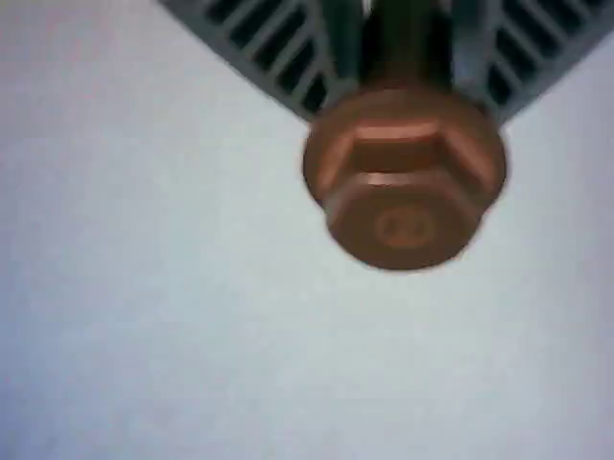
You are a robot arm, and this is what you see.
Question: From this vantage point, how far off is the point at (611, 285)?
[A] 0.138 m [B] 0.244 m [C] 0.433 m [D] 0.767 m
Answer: B

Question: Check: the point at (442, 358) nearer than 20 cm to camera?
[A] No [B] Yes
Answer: A

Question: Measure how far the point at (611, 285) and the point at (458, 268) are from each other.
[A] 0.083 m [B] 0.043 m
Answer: A

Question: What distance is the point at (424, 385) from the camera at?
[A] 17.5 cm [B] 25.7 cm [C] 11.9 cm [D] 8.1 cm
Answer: B

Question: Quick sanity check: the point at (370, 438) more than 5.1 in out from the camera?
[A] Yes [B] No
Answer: A

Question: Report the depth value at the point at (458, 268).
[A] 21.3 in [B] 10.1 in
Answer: B

